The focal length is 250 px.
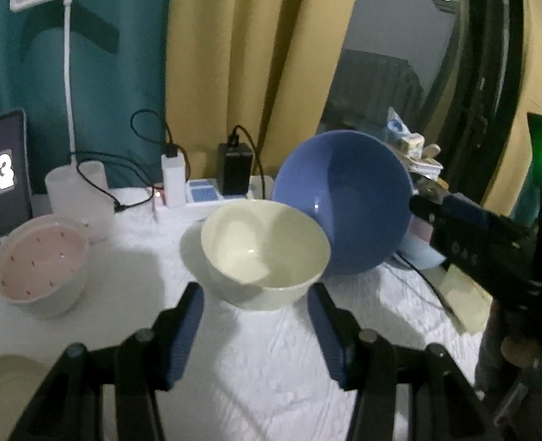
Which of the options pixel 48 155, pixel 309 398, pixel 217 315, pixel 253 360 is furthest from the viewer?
pixel 48 155

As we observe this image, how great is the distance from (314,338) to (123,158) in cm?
35.7

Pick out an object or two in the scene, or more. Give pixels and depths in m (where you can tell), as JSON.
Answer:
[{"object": "pink bowl", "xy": [40, 263]}, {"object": "white tablecloth", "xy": [255, 370], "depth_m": 0.180}, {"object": "blue bowl", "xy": [344, 200], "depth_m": 0.333}, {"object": "cream bowl", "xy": [265, 255], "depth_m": 0.292}]

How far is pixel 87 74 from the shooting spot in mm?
226

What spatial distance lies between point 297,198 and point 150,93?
0.27m

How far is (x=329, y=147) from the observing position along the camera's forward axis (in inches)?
11.91

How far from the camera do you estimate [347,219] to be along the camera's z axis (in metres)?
0.32

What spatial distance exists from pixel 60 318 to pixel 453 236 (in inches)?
12.87

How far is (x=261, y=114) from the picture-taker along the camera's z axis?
1.146 feet

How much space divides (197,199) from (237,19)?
0.26 m

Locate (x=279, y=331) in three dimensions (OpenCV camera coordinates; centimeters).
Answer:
(0.9, 10.3, 21.6)

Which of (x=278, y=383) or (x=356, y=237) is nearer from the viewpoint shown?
(x=278, y=383)

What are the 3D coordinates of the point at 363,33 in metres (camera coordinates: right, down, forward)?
(0.306, -0.593, 0.580)

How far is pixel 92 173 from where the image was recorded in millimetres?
255

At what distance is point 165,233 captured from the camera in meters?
0.29

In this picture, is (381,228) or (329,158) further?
(329,158)

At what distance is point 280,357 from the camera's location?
0.19 metres

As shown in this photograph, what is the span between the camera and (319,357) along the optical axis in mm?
198
